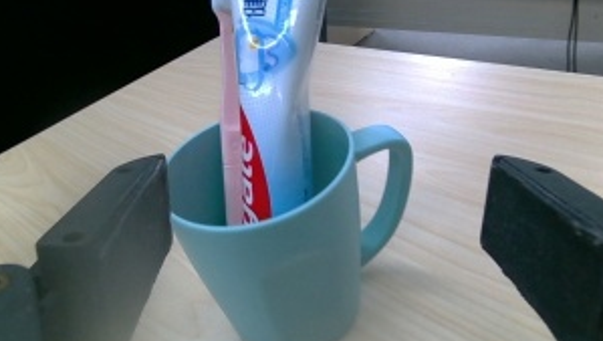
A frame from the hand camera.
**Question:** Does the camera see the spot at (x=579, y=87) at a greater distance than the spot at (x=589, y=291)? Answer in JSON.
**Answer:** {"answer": true}

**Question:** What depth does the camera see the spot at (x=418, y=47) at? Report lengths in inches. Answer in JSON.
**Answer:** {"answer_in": 58.8}

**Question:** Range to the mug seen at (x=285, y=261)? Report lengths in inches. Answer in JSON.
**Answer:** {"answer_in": 6.6}

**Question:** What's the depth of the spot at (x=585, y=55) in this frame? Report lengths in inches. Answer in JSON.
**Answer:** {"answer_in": 47.8}

